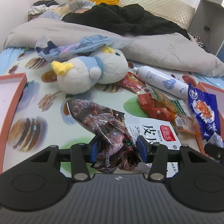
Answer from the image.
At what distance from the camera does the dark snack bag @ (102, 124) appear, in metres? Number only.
0.136
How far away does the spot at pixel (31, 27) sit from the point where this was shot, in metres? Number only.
0.484
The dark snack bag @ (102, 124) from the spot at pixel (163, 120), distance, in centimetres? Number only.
23.1
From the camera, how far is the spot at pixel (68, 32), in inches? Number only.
18.9
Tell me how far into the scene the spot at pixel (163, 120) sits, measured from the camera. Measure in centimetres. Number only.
31.8
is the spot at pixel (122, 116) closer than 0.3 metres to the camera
yes
